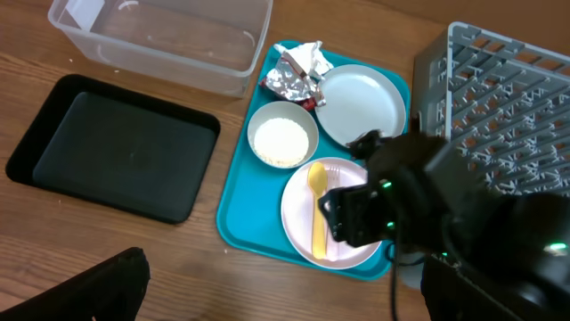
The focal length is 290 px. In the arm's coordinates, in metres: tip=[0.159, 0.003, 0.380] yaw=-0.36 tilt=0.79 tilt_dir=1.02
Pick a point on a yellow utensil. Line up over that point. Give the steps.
Yellow utensil: pixel (317, 173)
Going straight down, the gripper lands at: (238, 256)
Error right in the picture ≈ 0.128 m
Error up in the picture ≈ 0.140 m
Picture right, in the arm's axes = (cos(yaw), sin(yaw)) = (cos(-0.36), sin(-0.36)) = (0.936, -0.352)
Picture up, in the arm's axes = (-sin(yaw), cos(yaw)) = (0.352, 0.936)
Move = error right * picture right + error up * picture up = 0.128 * (0.936, -0.352) + 0.140 * (0.352, 0.936) = (0.169, 0.086) m
New position = tip + move = (0.159, 0.003) + (0.169, 0.086) = (0.328, 0.089) m
Distance to move = sqrt(0.169^2 + 0.086^2) = 0.190 m
Lined up before moving (within 0.02 m)? 0.190 >= 0.02, so no
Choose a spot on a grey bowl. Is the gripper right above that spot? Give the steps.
Grey bowl: pixel (278, 110)
Going straight down, the gripper lands at: (238, 256)
Error right in the picture ≈ 0.054 m
Error up in the picture ≈ 0.247 m
Picture right, in the arm's axes = (cos(yaw), sin(yaw)) = (cos(-0.36), sin(-0.36)) = (0.936, -0.352)
Picture up, in the arm's axes = (-sin(yaw), cos(yaw)) = (0.352, 0.936)
Move = error right * picture right + error up * picture up = 0.054 * (0.936, -0.352) + 0.247 * (0.352, 0.936) = (0.137, 0.212) m
New position = tip + move = (0.159, 0.003) + (0.137, 0.212) = (0.296, 0.215) m
Distance to move = sqrt(0.137^2 + 0.212^2) = 0.252 m
Lined up (within 0.02 m)? 0.252 >= 0.02, so no
